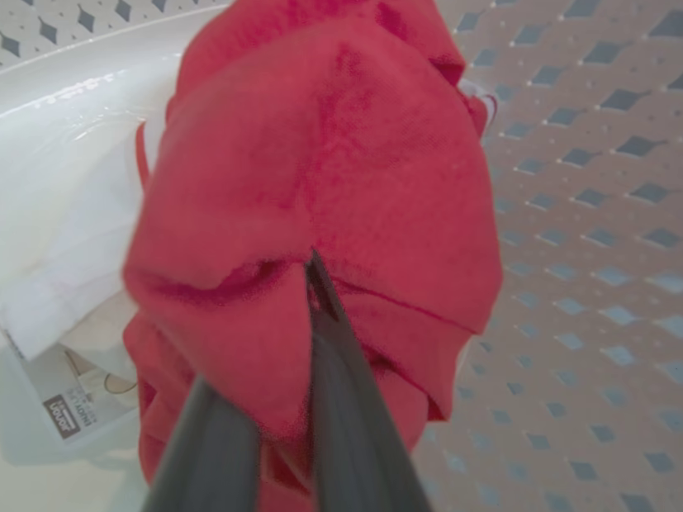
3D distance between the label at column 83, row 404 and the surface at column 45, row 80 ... 11.9 cm
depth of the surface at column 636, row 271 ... 11.6 cm
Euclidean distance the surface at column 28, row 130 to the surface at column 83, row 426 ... 11.2 cm
